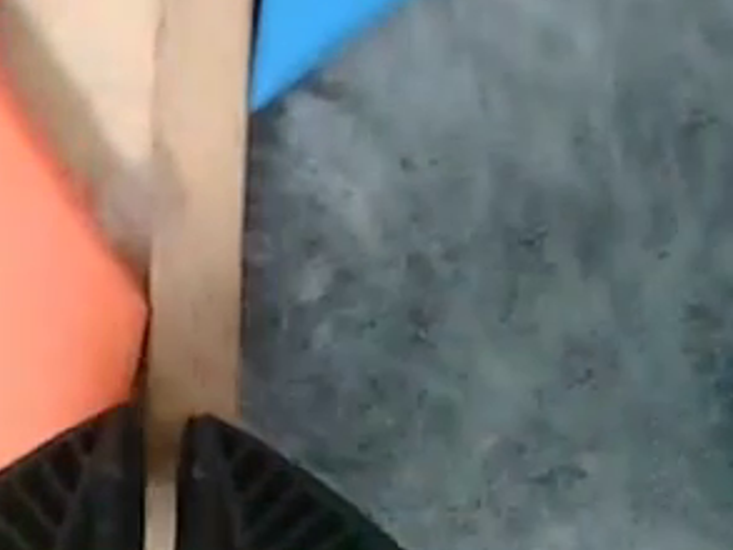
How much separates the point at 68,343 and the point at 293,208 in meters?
0.03

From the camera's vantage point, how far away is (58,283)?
0.380 ft

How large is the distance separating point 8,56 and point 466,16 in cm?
4.9

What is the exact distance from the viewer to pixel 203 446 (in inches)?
4.48

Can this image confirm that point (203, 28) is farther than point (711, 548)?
No

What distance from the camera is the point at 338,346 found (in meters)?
0.13

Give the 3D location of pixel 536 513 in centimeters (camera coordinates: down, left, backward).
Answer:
(2.8, -2.0, -13.9)

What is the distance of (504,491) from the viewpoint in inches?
5.43

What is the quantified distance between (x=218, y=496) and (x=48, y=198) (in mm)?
35

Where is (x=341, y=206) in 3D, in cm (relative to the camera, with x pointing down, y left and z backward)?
(-0.8, 0.3, -12.7)

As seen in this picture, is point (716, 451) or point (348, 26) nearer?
point (348, 26)

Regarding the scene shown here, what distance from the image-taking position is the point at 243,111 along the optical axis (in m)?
0.12

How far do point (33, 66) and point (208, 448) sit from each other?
4.5 centimetres

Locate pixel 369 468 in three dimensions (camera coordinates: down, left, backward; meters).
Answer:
(0.023, 0.000, -0.135)

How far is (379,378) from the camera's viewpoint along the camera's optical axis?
13.2cm

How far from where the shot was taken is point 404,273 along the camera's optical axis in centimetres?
13.0

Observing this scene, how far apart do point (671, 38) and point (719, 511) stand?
5.5 centimetres

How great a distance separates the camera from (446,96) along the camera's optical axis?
126mm

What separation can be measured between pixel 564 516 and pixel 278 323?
41 millimetres

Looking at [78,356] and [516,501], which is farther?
[516,501]

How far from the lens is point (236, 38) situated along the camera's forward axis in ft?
0.37
